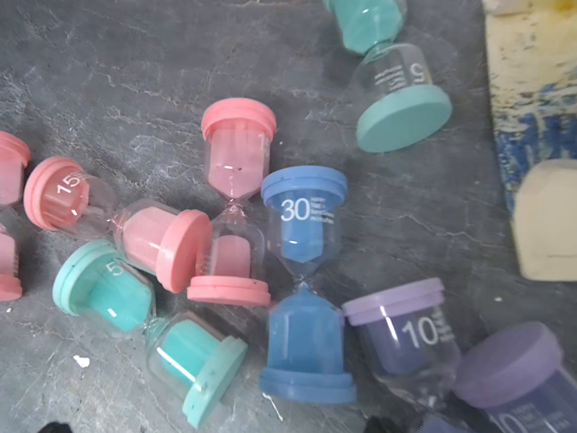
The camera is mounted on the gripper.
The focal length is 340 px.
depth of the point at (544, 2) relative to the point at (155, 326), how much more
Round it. About 0.03 meters
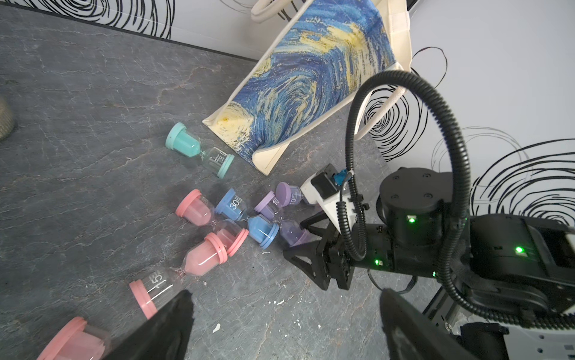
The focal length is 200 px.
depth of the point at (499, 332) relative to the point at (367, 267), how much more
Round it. About 0.06 meters
